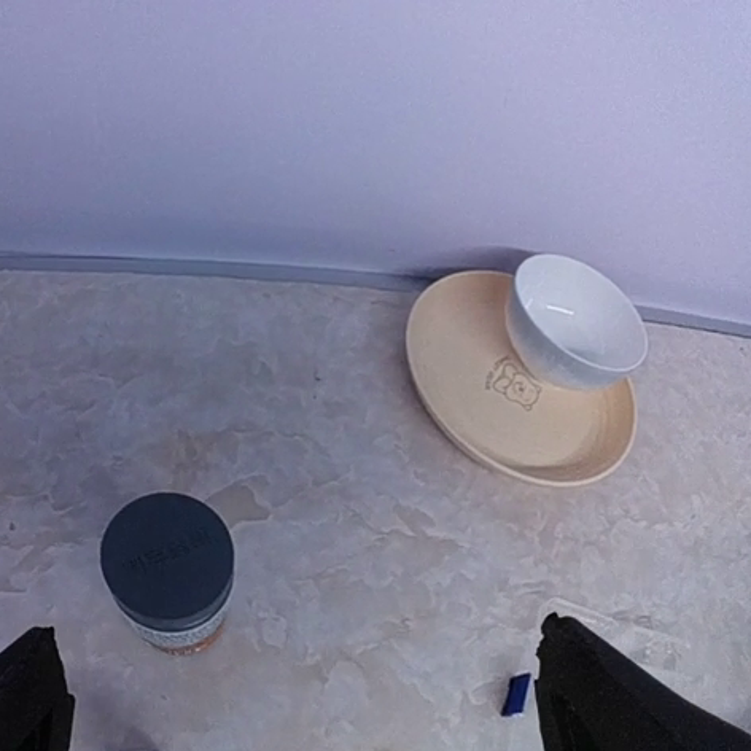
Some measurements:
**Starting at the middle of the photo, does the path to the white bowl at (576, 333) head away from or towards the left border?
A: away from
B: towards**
A

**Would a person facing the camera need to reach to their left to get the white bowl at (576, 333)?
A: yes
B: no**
A

